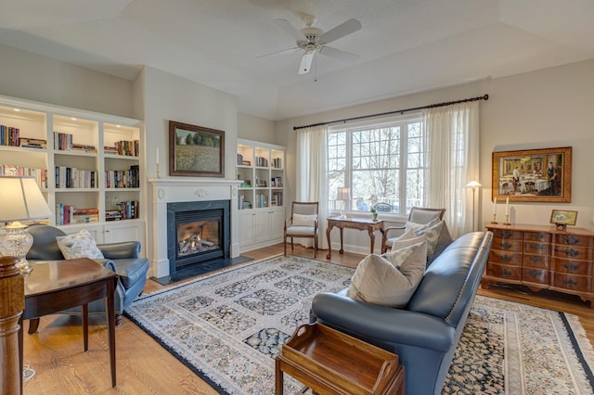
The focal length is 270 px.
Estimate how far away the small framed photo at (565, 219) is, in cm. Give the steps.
Edge pixels: (550, 217), (576, 219)
Actual size ≈ 32.2 cm
Size in pixels = √((576 − 550)² + (219 − 217)²) = 26 px
Depth = focal length × actual size ÷ size in pixels = 270 × 32.2 ÷ 26 = 334.4 cm
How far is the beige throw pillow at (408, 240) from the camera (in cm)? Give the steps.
Edge pixels: (390, 250), (426, 239)
Actual size ≈ 31.6 cm
Size in pixels = √((426 − 390)² + (250 − 239)²) = 38 px
Depth = focal length × actual size ÷ size in pixels = 270 × 31.6 ÷ 38 = 224.5 cm
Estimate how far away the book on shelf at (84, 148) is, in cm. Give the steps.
Edge pixels: (71, 147), (96, 150)
Actual size ≈ 32.1 cm
Size in pixels = √((96 − 71)² + (150 − 147)²) = 25 px
Depth = focal length × actual size ÷ size in pixels = 270 × 32.1 ÷ 25 = 346.7 cm
